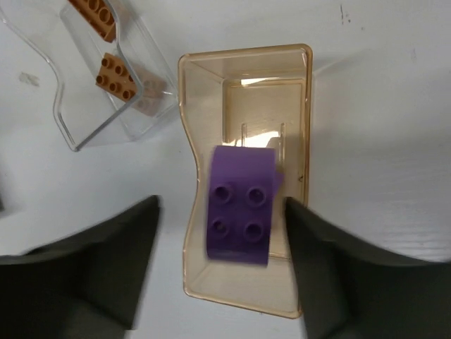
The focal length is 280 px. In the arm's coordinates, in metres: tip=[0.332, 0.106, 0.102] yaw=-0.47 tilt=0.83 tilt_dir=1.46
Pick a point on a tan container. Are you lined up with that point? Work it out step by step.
Tan container: pixel (296, 106)
Going straight down, the gripper lands at: (220, 203)
Gap right in the picture ≈ 0.026 m
Gap up in the picture ≈ 0.058 m
Picture right, in the arm's axes = (cos(yaw), sin(yaw)) = (cos(-0.47), sin(-0.47)) = (0.892, -0.453)
Picture up, in the arm's axes = (-sin(yaw), cos(yaw)) = (0.453, 0.892)
Move = gap right · picture right + gap up · picture up = 0.026 · (0.892, -0.453) + 0.058 · (0.453, 0.892) = (0.049, 0.040) m
New position = tip + move = (0.332, 0.106) + (0.049, 0.040) = (0.381, 0.146) m
Distance to move = √(0.049² + 0.040²) = 0.063 m
Lined up (within 0.02 m)? 0.063 ≥ 0.02, so no
